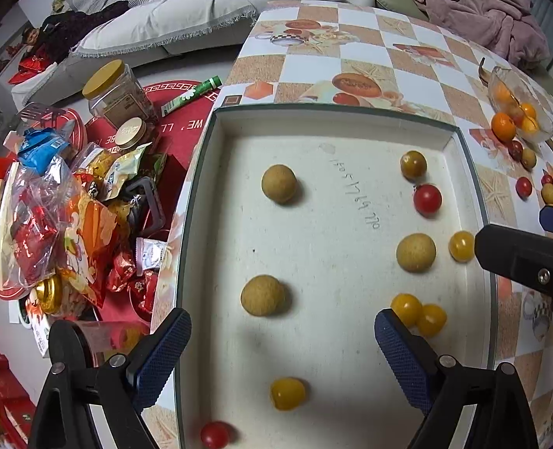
- Of the spot at x=156, y=71 and the spot at x=178, y=134, which lies nearer to the camera?
- the spot at x=178, y=134
- Depth to the spot at x=154, y=62, please.
- roughly 116.6 cm
- how far away is the spot at x=192, y=434 from the camera in this shot
- roughly 11.0 cm
- How far is it from the spot at x=154, y=62 over to the spot at x=178, y=134?
- roughly 127.7 cm
